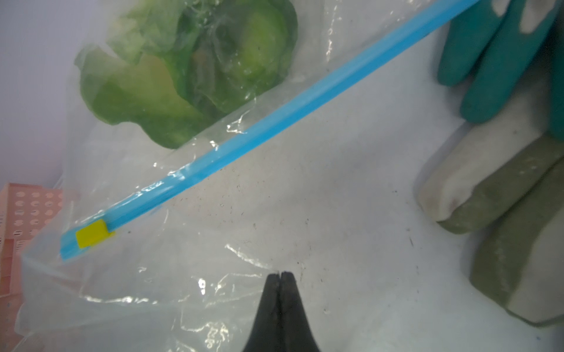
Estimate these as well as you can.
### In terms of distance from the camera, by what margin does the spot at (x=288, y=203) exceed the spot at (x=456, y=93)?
That's about 0.044 meters.

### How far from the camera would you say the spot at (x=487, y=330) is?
The depth is 0.095 meters.

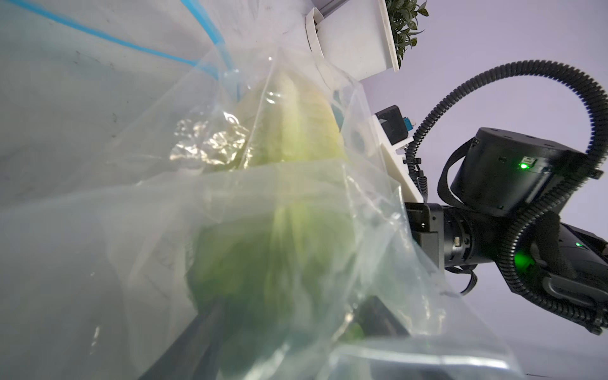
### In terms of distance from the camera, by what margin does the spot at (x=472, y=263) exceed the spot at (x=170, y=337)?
That's about 0.105 meters.

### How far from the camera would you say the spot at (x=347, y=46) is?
The depth is 0.415 meters.

